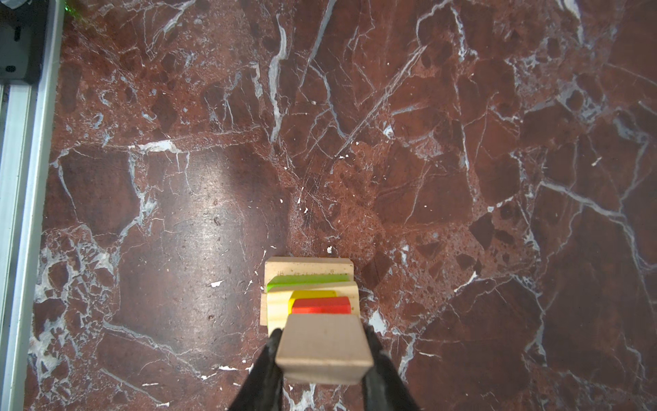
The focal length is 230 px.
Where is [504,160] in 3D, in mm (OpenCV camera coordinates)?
(182, -43, 228)

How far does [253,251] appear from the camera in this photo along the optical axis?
8.91 inches

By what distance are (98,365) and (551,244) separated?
17.66 inches

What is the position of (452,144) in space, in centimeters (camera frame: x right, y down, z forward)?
(13.2, -5.8, 23.0)

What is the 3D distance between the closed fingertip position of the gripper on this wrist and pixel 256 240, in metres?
0.147

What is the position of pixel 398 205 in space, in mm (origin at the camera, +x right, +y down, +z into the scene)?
(77, -1, 227)

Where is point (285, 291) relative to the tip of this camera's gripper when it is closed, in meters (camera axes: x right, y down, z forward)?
(-0.021, 0.001, 0.057)

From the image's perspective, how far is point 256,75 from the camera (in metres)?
0.238

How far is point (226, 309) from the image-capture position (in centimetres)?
22.3

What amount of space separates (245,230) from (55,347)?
0.212 meters

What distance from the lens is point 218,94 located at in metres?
0.238

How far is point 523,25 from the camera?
237 millimetres

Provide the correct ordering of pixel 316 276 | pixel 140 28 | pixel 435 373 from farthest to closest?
pixel 140 28
pixel 435 373
pixel 316 276

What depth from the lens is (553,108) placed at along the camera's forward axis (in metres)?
0.230

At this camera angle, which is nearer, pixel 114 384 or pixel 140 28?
pixel 114 384

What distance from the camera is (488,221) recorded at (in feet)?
0.735

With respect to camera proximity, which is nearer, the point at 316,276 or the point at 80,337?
the point at 316,276

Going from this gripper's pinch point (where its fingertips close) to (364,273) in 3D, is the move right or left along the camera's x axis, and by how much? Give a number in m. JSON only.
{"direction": "right", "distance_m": 0.044}

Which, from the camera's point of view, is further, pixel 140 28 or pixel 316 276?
pixel 140 28

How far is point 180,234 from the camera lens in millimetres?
229

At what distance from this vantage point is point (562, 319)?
217 millimetres

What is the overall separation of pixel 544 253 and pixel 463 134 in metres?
0.131

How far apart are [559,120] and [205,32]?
36.9 cm

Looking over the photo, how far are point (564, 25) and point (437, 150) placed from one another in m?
0.180

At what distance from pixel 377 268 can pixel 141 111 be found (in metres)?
0.281

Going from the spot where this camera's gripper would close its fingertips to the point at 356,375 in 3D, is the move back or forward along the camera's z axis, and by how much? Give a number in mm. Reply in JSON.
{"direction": "back", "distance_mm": 20}

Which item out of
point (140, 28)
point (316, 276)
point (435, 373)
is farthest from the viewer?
point (140, 28)
